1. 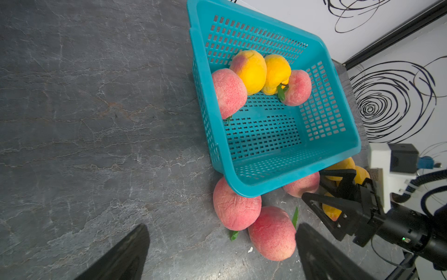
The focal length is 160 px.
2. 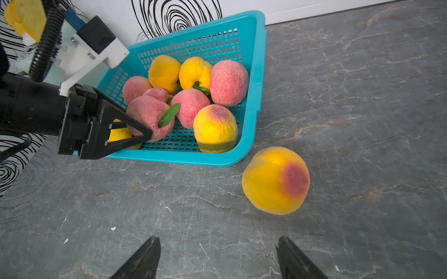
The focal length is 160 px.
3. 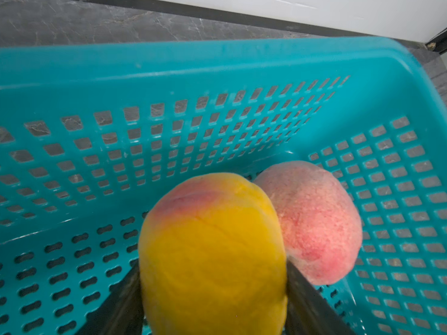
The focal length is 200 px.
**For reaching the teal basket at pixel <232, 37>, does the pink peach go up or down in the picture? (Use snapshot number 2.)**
up

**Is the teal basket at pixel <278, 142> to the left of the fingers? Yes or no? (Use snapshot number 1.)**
no

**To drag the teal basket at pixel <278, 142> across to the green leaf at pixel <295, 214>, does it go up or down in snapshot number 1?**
down

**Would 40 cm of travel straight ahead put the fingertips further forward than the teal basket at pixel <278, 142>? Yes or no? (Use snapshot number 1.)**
yes

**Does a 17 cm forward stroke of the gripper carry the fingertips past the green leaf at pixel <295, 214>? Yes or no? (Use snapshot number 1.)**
yes

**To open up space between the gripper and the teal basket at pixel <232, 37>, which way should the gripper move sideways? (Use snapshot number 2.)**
left

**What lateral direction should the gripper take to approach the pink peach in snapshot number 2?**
left

